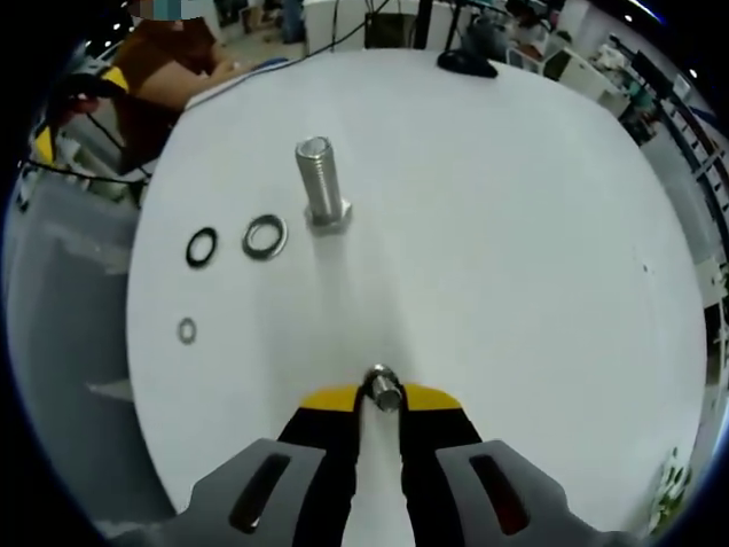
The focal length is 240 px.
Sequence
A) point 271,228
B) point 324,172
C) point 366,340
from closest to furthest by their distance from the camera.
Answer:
point 324,172 < point 366,340 < point 271,228

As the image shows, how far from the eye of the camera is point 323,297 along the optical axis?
0.486ft

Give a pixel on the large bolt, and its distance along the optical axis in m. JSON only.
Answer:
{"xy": [320, 184], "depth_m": 0.122}

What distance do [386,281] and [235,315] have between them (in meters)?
0.103

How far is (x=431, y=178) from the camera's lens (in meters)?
0.180

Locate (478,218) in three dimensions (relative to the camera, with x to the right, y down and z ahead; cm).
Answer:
(8.6, -4.2, 16.7)

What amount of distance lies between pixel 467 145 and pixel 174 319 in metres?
0.296

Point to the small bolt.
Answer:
(384, 389)

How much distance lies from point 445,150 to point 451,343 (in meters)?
0.165

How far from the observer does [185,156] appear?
0.673 ft

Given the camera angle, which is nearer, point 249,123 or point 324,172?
point 324,172

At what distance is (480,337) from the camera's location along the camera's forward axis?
0.452 feet

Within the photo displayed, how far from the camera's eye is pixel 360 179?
17.9 centimetres

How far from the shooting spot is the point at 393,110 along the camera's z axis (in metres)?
0.214

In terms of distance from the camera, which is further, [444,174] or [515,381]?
[444,174]

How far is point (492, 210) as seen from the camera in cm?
17.0

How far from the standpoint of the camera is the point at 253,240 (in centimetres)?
16.3

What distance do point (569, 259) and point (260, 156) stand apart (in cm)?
29.2

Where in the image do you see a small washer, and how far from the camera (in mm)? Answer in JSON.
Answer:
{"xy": [188, 330], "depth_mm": 140}

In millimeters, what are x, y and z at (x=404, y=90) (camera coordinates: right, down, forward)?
(46, -224, 232)
